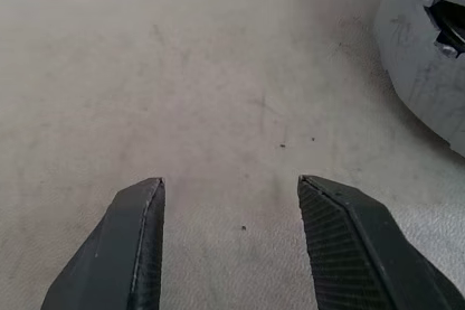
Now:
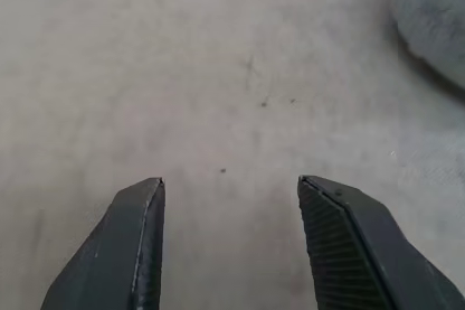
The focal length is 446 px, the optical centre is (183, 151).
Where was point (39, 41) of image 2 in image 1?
[37, 94]
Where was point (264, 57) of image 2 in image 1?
[276, 90]
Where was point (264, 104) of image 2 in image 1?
[280, 144]
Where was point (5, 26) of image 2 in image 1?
[0, 80]
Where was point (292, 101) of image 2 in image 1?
[310, 137]
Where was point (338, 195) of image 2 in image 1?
on the gripper
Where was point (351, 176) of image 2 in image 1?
hidden
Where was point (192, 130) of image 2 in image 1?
[205, 181]
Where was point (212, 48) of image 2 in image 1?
[220, 84]
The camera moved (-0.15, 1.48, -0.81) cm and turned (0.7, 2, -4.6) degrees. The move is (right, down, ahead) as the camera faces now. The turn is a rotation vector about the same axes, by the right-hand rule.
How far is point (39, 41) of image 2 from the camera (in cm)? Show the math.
In image 1: (37, 94)
Lens distortion: small
Corrected for the turn = (37, 94) rotated by (-0.7, -2, 4.6) degrees = (25, 87)
Parallax in y = 87 − 41 = 46 px
Pixels from centre = 87 − 151 = -64 px
Depth = (focal length × move down − pixels from centre × move ahead) ÷ parallax = (446 × 1.48 − (-64) × (-0.81)) ÷ 46 = (660.08 − 51.84) ÷ 46 = 608.24 ÷ 46 = 13.2 cm
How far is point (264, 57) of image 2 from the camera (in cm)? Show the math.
In image 1: (276, 90)
Lens distortion: small
Corrected for the turn = (276, 90) rotated by (-0.7, -2, 4.6) degrees = (264, 103)
Parallax in y = 103 − 57 = 46 px
Pixels from centre = 103 − 151 = -48 px
Depth = (focal length × move down − pixels from centre × move ahead) ÷ parallax = (446 × 1.48 − (-48) × (-0.81)) ÷ 46 = (660.08 − 38.88) ÷ 46 = 621.2 ÷ 46 = 13.5 cm
